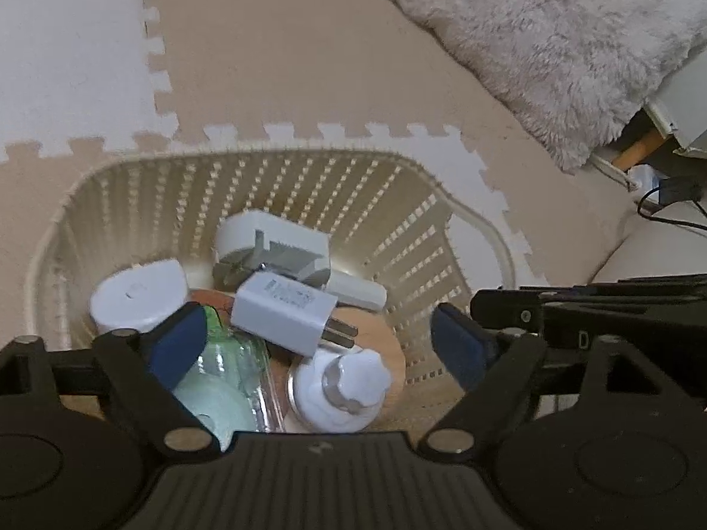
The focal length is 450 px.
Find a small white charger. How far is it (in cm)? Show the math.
Position in the image: (281, 309)
Endpoints: (236, 294), (353, 339)
Apparent size = sqrt((353 - 236)**2 + (339 - 294)**2) = 125 px
Physical size ~ 6.3 cm
Distance = focal length * physical size / apparent size = 450 * 6.3 / 125 = 22.7 cm
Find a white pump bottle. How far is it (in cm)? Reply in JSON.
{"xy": [343, 386], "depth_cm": 19.3}
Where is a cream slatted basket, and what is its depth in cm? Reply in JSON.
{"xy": [260, 154], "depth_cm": 19.9}
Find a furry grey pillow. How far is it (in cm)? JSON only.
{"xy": [552, 11], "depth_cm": 41.7}
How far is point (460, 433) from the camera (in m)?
0.062
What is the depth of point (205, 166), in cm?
19.1
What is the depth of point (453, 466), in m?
0.054
